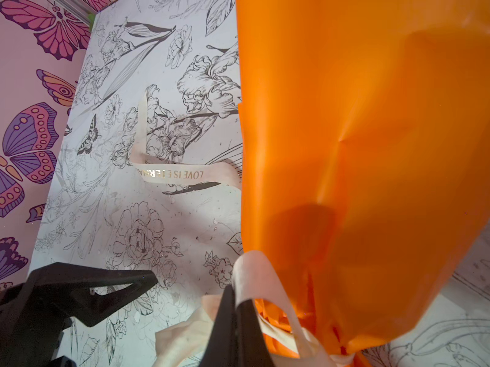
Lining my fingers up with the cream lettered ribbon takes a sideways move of 0.05 m to the left.
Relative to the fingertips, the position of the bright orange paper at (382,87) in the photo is higher.
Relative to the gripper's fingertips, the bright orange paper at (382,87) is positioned 0.06 m to the right, 0.08 m up and 0.03 m forward.
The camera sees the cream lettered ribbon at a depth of 0.26 m.
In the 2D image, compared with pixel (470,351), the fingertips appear higher.
